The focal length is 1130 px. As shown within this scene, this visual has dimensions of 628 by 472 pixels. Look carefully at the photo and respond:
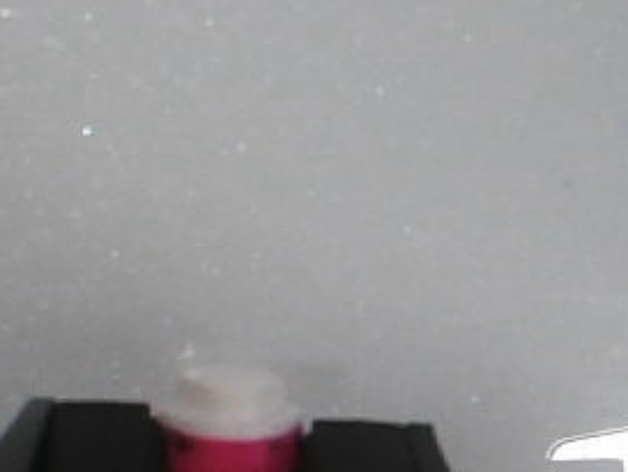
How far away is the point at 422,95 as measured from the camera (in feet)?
0.478

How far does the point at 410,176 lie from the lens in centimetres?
14.6

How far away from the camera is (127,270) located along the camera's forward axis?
0.143 meters

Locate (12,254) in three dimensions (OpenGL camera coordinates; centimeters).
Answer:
(-3.8, -0.2, -14.1)

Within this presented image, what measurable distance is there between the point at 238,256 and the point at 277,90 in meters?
0.022

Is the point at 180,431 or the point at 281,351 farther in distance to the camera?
the point at 281,351

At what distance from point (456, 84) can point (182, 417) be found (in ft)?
0.198

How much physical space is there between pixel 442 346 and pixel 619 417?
0.084ft

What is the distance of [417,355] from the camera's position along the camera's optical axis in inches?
5.84

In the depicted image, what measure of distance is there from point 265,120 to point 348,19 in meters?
0.016

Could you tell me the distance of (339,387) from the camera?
5.82 inches

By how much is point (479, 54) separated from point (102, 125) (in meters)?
0.049

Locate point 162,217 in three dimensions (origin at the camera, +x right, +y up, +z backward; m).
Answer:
(-0.019, 0.002, -0.143)

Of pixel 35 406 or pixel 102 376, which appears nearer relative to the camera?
pixel 35 406

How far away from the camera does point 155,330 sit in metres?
0.144

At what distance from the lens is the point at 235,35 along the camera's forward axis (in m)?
0.142

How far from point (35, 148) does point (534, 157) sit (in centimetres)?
6.4

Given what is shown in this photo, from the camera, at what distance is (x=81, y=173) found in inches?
5.57

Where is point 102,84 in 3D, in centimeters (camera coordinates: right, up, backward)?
(-2.7, 1.9, -14.1)

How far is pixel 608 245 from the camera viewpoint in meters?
0.150

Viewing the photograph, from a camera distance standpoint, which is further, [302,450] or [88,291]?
[88,291]
